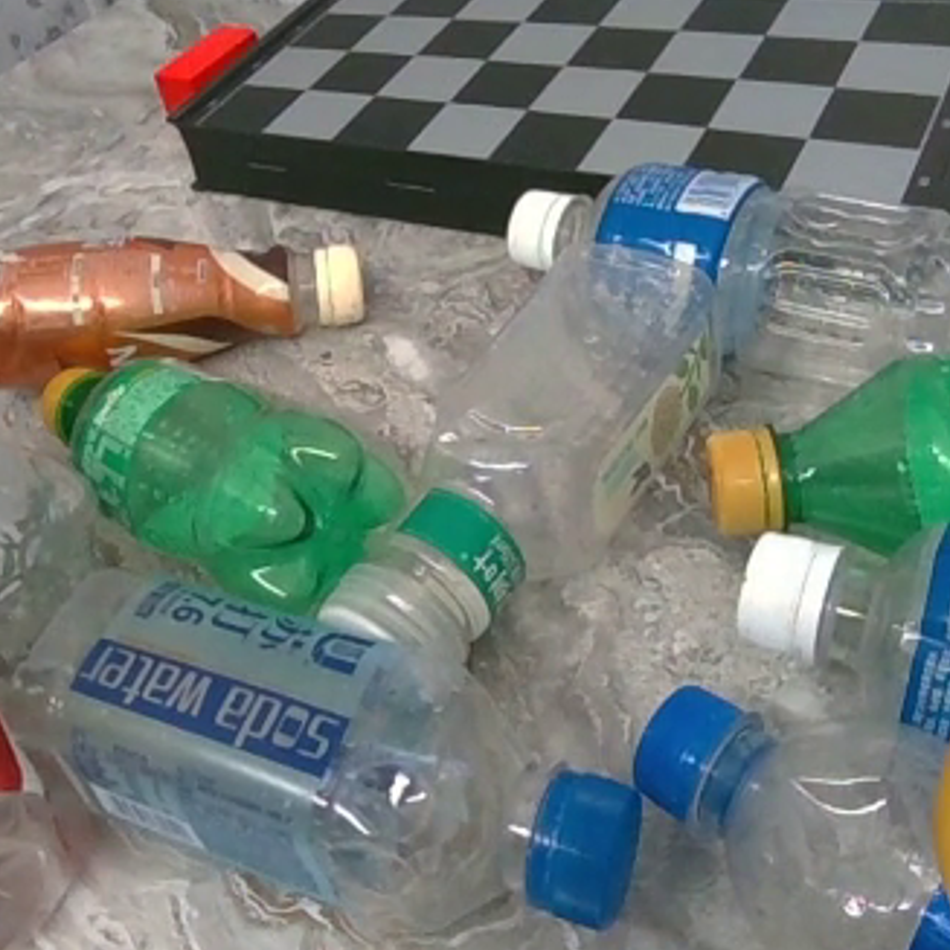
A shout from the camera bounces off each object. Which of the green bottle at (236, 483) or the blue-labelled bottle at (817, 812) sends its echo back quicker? the blue-labelled bottle
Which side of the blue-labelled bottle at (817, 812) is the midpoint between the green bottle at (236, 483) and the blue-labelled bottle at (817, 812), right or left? left
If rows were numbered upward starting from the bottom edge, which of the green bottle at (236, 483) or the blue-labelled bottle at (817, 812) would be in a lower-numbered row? the blue-labelled bottle
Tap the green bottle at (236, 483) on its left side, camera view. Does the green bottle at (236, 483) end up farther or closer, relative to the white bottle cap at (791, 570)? closer
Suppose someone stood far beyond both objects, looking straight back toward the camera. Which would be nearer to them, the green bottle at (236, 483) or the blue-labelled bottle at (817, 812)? the green bottle
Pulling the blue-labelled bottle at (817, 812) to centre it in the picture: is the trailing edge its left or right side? right
